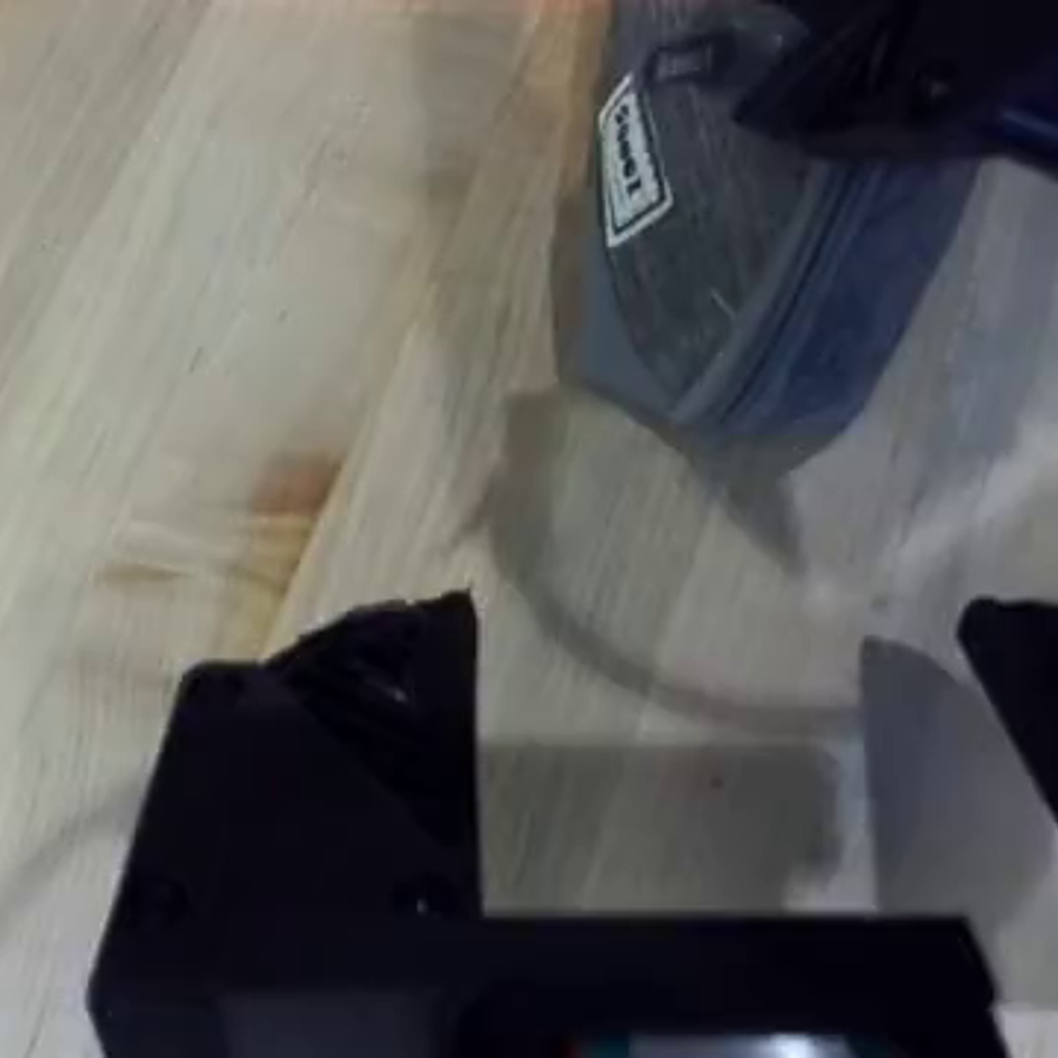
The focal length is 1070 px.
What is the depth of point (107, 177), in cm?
29.5
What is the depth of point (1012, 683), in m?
0.180
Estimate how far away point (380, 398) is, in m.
0.279
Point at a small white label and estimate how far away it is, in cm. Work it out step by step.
Location: (627, 136)
Endpoints: (628, 77), (640, 233)
Size in pixels = sqrt((640 - 628)**2 + (233 - 77)**2) = 156 px
Physical size ~ 3.7 cm
Distance = focal length * physical size / size in pixels = 1070 * 3.7 / 156 = 25.4 cm
